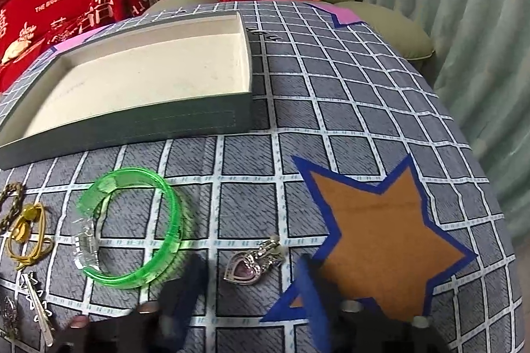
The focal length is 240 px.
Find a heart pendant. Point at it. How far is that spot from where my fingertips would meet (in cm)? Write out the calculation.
Where the fingertips would meet: at (250, 267), depth ≈ 12.9 cm
Heart pendant: at (251, 266), depth ≈ 12.6 cm
Forward = object depth − fingertip depth = 12.6 − 12.9 = -0.3 cm
Right of the fingertips ≈ 0.0 cm
Down from the fingertips ≈ -0.1 cm
Total distance = √(forward² + right² + down²) = √((-0.3)² + 0.0² + (-0.1)²) = 0.3 cm
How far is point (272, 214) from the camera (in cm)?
14.2
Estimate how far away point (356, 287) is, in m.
0.12
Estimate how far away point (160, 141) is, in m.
0.17
